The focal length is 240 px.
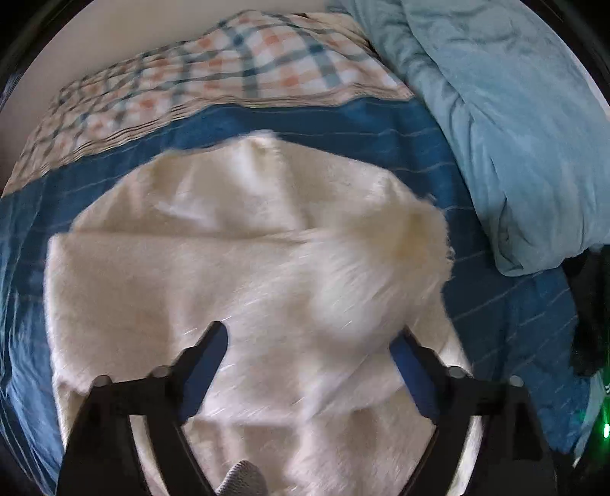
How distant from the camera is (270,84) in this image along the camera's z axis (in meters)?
0.29

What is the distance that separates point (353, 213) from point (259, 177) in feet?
0.32

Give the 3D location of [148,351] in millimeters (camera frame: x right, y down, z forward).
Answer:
(-133, 77, 152)

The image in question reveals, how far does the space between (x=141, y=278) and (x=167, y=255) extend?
0.03 metres

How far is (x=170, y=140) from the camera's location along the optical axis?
0.778 feet

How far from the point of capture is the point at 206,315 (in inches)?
6.68

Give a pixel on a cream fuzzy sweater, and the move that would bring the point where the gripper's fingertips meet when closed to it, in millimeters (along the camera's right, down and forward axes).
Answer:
(190, 275), offset (-99, -21, 50)

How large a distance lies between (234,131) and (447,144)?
285 mm

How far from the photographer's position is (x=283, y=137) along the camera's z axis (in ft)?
0.77

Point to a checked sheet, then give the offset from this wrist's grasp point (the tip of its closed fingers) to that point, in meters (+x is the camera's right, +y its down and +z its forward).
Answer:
(228, 68), offset (-0.142, -0.378, 0.169)

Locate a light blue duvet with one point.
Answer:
(514, 133)

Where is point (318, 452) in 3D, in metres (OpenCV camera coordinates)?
(0.009, 0.154, 0.140)

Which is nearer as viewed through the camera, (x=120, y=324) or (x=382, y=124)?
(x=120, y=324)

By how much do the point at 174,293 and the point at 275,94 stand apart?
294 millimetres

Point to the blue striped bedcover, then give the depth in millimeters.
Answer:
[381,126], 260 millimeters

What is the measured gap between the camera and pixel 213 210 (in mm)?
198

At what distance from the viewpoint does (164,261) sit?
18.0 cm

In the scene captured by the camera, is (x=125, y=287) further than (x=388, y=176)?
No

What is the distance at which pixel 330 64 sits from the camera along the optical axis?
0.30 meters

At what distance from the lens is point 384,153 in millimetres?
242

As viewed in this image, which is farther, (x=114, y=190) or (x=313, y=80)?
(x=313, y=80)
